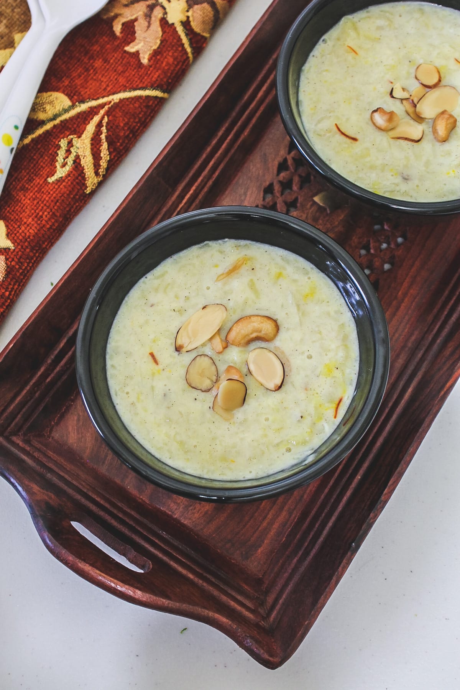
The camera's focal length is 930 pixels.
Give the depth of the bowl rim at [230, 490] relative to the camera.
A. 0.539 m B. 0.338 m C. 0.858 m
B.
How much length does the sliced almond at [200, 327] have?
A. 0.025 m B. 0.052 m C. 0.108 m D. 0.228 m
A.
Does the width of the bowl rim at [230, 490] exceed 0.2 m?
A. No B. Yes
A.
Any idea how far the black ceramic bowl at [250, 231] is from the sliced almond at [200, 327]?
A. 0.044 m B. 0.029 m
A.
